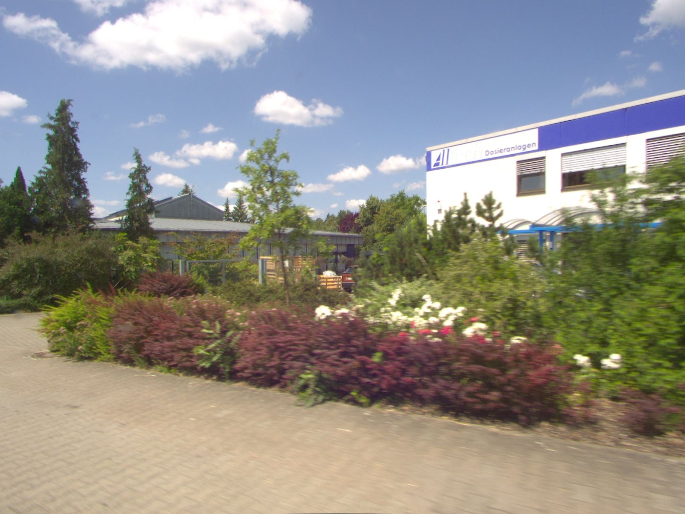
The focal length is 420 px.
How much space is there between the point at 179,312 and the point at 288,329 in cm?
247

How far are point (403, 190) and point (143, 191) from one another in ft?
110

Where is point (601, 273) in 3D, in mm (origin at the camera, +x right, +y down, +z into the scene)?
(3644, 229, 5963)

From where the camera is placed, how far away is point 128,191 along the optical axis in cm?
2026

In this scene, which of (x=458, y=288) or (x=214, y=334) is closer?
(x=214, y=334)

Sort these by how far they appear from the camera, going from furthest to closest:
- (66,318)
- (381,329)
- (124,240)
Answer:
(124,240) > (66,318) > (381,329)

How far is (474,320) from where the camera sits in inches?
221

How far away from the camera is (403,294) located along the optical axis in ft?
19.9

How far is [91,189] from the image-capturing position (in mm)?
18879

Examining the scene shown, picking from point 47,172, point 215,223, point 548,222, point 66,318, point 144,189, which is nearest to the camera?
point 66,318

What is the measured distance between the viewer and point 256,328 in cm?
518

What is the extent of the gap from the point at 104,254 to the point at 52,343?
960 centimetres

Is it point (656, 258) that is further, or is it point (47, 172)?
point (47, 172)

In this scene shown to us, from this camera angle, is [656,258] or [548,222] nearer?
[656,258]

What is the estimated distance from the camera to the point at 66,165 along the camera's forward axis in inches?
720

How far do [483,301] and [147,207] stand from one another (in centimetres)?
1873

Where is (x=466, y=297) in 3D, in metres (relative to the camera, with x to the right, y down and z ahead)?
(1.85, 0.57, 6.26)

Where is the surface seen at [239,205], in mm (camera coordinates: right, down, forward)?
(-17396, -8325, 70718)

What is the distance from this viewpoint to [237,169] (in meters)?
8.17

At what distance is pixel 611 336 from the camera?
5420 mm

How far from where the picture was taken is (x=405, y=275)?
8.43 m

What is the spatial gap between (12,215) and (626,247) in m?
20.1

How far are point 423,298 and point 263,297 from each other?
188 inches
